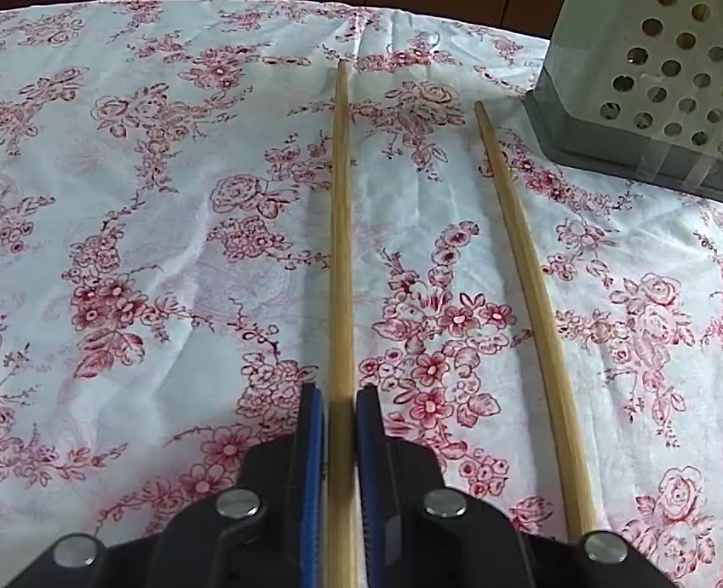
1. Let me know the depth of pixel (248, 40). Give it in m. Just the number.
0.246
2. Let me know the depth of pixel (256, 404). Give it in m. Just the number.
0.131
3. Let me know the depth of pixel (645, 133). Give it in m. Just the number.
0.203
